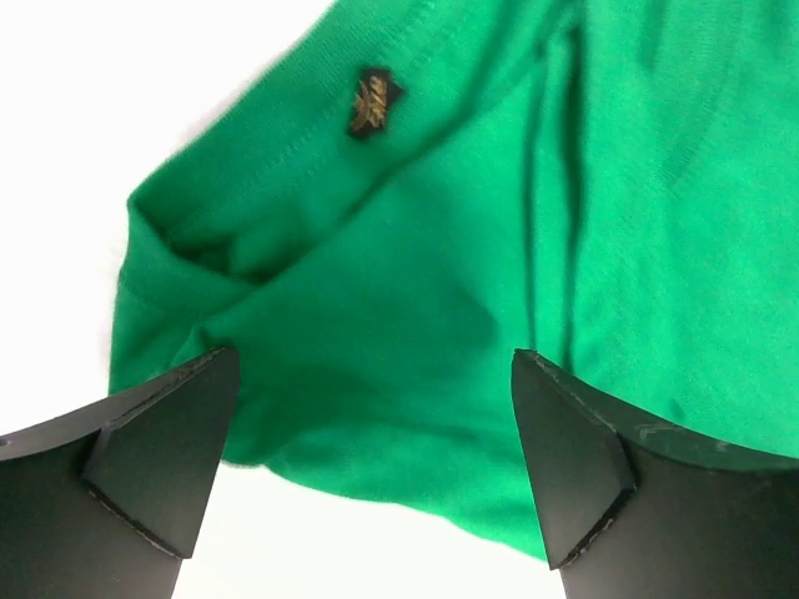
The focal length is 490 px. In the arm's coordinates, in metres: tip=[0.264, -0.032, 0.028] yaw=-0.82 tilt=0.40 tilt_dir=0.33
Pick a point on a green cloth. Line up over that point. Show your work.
Green cloth: pixel (450, 251)
Going straight down, the gripper lands at: (365, 329)
Gap right in the picture ~ 0.027 m
Gap up in the picture ~ 0.027 m
Picture right, in the arm's axes = (cos(yaw), sin(yaw)) = (cos(-0.82), sin(-0.82)) = (0.682, -0.731)
Picture up, in the arm's axes = (-sin(yaw), cos(yaw)) = (0.731, 0.682)
Move = gap right * picture right + gap up * picture up = 0.027 * (0.682, -0.731) + 0.027 * (0.731, 0.682) = (0.038, -0.001) m
New position = tip + move = (0.264, -0.032) + (0.038, -0.001) = (0.302, -0.033) m
Distance to move = sqrt(0.038**2 + (-0.001)**2) = 0.038 m
Lined up before the move (within 0.02 m)? 0.038 >= 0.02, so no
